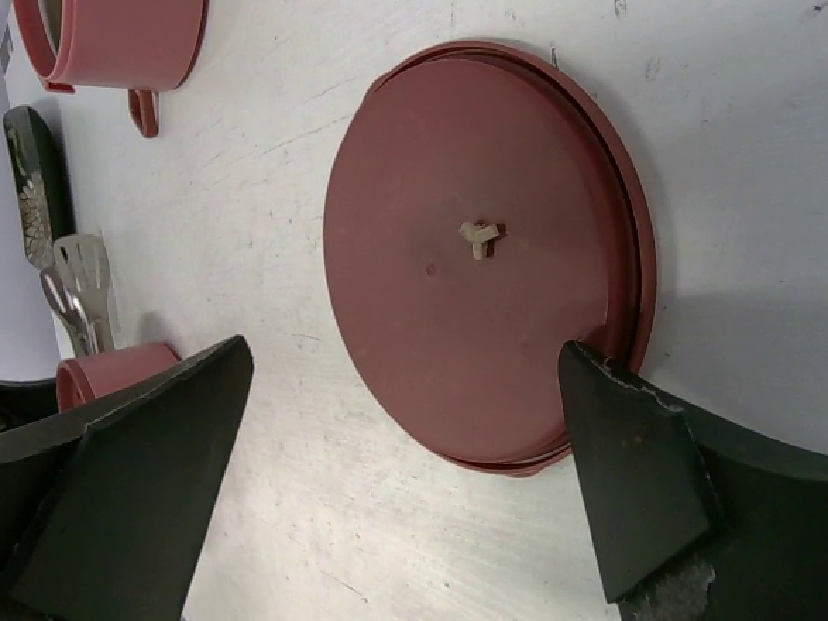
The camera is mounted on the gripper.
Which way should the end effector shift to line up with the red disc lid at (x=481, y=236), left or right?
Looks like right.
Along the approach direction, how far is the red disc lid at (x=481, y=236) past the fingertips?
Looks like 3.5 centimetres.
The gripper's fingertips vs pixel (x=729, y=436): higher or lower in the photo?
The gripper's fingertips are higher in the photo.
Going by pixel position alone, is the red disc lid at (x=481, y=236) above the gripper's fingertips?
Yes.
